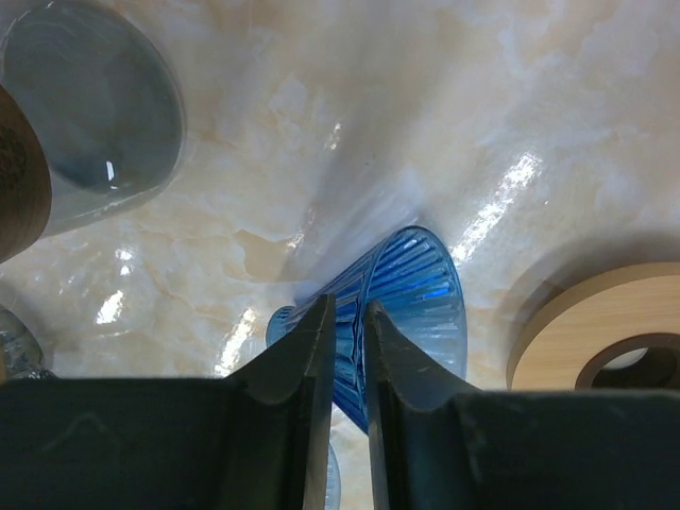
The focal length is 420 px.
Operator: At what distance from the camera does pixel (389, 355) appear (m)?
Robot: 0.092 m
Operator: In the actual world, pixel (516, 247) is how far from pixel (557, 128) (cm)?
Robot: 5.5 cm
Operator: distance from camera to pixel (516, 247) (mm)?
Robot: 195 mm
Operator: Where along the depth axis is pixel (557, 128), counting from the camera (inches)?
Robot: 6.6 in
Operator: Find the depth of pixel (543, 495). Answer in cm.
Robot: 2.9 cm
